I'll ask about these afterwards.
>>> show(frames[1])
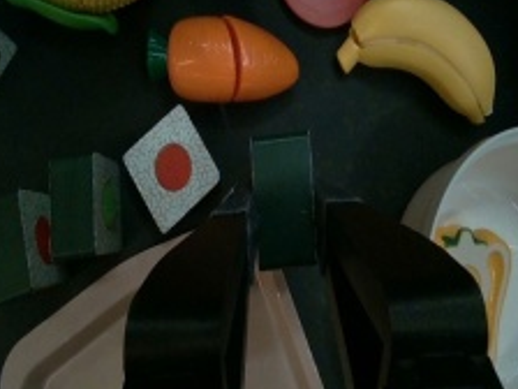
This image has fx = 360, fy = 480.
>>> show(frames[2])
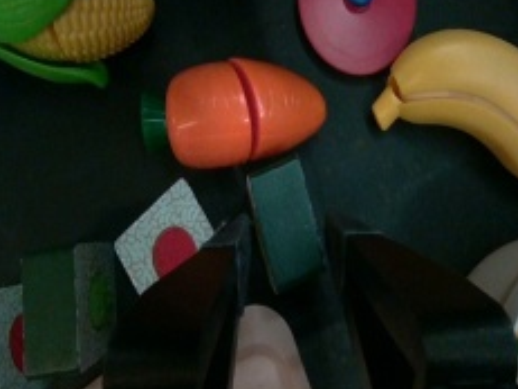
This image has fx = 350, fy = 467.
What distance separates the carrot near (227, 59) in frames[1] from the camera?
About 17.2cm
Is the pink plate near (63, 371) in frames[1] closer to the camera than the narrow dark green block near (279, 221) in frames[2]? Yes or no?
No
